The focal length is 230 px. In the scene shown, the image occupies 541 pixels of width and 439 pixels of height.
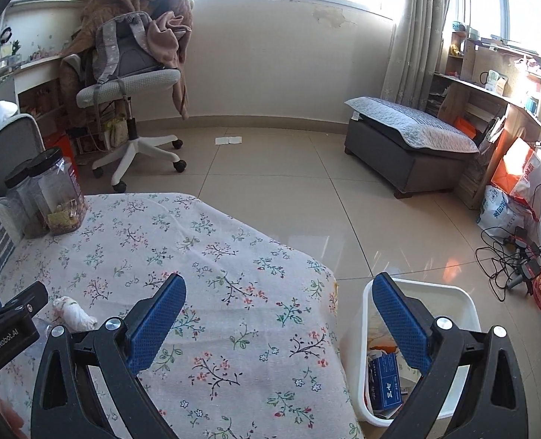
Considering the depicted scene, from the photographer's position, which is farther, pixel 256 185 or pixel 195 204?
pixel 256 185

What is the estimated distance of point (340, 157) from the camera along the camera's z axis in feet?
4.146

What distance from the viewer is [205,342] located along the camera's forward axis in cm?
22.2

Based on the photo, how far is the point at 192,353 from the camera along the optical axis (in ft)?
0.690

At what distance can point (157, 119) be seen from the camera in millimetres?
1517

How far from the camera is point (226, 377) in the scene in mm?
191

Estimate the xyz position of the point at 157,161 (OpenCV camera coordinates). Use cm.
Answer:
(-62.0, -30.9, 111.6)

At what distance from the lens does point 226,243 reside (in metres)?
0.374

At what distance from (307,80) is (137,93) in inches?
46.04

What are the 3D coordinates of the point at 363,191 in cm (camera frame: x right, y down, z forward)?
(42.7, -12.9, 98.8)

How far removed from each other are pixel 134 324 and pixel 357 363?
250 mm

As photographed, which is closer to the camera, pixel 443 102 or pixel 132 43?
pixel 132 43

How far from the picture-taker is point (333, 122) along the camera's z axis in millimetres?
1590

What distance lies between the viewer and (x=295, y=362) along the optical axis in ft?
0.671

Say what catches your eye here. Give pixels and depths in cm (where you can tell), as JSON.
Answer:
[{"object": "wad", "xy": [74, 314]}, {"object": "blue box", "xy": [385, 381], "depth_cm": 27.9}, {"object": "grey ottoman", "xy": [411, 152], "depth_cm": 82.7}, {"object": "white trash bin", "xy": [463, 304], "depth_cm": 26.5}]

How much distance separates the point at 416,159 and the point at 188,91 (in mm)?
1536

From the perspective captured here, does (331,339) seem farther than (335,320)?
No

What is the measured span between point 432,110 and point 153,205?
1.752m
